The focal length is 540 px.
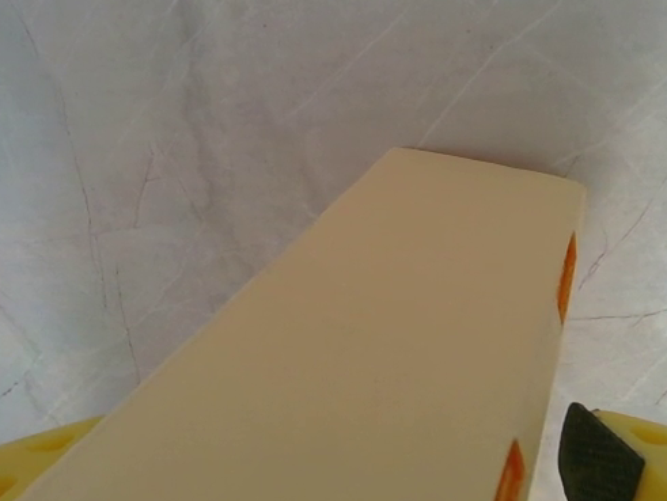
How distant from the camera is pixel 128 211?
0.151 metres

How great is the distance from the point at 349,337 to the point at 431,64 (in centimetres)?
6.2

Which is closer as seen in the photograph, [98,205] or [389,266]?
[389,266]

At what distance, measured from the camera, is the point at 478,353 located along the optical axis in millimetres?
66

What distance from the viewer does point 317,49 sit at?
10.9 centimetres

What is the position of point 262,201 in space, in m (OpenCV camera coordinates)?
(-0.018, -0.012, 0.134)

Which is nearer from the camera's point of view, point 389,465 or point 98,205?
point 389,465

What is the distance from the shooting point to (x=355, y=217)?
90 mm

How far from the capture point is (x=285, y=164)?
4.98 inches

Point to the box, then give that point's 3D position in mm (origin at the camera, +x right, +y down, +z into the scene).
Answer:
(363, 387), at (3, 16, 62)

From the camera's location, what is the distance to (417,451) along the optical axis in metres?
0.056

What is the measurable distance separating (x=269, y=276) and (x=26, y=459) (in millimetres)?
41

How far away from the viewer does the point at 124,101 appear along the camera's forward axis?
0.131 m

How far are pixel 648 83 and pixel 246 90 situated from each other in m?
0.080

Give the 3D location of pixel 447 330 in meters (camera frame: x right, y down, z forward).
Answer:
(0.015, 0.010, 0.069)

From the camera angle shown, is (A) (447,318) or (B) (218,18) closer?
(A) (447,318)

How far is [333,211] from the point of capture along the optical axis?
0.092 m

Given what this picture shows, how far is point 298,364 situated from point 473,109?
0.067m
